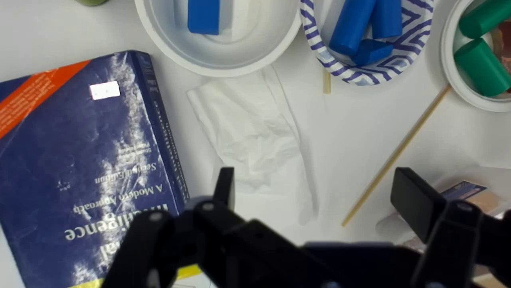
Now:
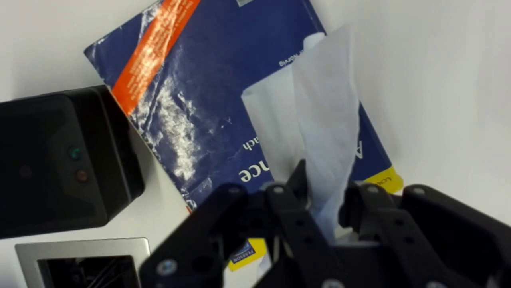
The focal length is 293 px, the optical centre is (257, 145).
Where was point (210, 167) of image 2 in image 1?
[40, 220]
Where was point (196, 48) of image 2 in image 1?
[50, 121]
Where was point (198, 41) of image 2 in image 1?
[53, 115]
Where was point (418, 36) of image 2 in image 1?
[250, 151]
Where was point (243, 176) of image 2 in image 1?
[68, 234]
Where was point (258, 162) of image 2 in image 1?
[84, 225]
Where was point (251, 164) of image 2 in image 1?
[77, 226]
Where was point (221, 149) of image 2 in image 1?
[53, 207]
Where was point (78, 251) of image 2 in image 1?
out of view
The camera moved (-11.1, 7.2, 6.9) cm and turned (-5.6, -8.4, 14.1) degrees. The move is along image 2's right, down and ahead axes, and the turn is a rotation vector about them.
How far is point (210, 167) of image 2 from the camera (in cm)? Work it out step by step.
Match in image 1: (40, 220)
Lens distortion: small
Without the rotation = (40, 220) rotated by (5.6, 8.4, -14.1) degrees = (123, 225)
Parallax in x = 123 − 210 = -87 px
Pixels from centre = 123 − 257 = -134 px
Depth = (focal length × move right − pixels from centre × move ahead) ÷ parallax = (293 × (-11.1) − (-134) × 6.9) ÷ (-87) = (-3252.3 − (-924.6)) ÷ (-87) = -2327.7 ÷ (-87) = 26.8 cm
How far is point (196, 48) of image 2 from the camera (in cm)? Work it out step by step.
Match in image 1: (50, 121)
Lens distortion: small
Without the rotation = (50, 121) rotated by (5.6, 8.4, -14.1) degrees = (105, 138)
Parallax in x = 105 − 196 = -91 px
Pixels from centre = 105 − 257 = -152 px
Depth = (focal length × move right − pixels from centre × move ahead) ÷ parallax = (293 × (-11.1) − (-152) × 6.9) ÷ (-91) = (-3252.3 − (-1048.8)) ÷ (-91) = -2203.5 ÷ (-91) = 24.2 cm
